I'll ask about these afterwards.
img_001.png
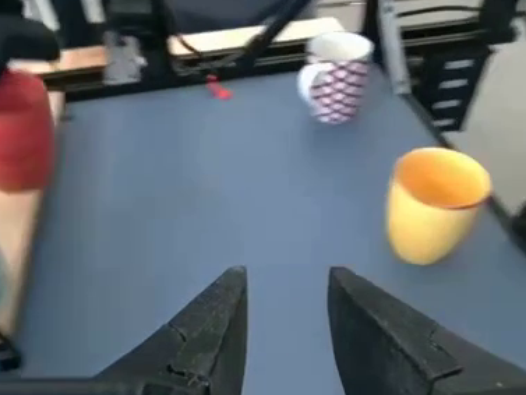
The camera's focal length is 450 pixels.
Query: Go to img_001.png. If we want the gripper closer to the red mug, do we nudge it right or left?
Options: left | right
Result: left
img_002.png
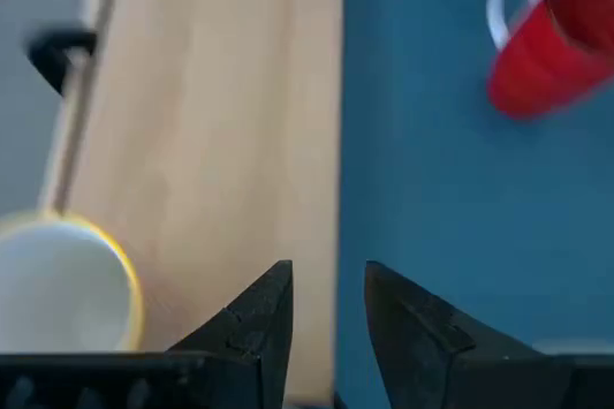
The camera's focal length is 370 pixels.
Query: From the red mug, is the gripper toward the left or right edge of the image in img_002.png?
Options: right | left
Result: left
